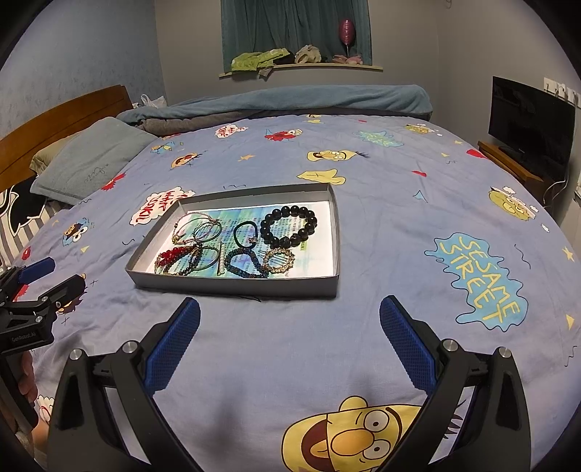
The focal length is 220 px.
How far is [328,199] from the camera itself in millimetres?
357

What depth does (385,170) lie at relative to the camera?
1.472 ft

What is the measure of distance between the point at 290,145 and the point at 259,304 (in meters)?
0.547

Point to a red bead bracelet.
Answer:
(173, 255)

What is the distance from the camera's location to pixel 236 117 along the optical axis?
40.01 inches

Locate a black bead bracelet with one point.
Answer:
[289, 225]

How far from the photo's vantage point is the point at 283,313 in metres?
0.218

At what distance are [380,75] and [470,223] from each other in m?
2.176

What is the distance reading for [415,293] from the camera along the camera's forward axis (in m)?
0.213

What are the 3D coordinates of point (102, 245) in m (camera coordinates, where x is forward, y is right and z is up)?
(0.361, -0.399, -0.015)

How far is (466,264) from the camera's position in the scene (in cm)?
22.3

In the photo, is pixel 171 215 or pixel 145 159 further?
pixel 145 159

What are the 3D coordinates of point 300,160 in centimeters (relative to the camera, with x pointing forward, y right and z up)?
(53.4, 3.3, 19.4)

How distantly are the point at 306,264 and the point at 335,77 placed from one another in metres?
2.208

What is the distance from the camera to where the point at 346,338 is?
0.188m

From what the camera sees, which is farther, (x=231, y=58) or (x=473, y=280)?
(x=231, y=58)

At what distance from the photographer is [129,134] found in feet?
2.968

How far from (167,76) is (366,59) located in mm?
2073

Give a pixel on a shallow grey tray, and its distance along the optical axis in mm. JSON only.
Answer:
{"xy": [236, 285], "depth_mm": 232}

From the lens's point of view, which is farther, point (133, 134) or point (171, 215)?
point (133, 134)

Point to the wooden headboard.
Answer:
(62,120)
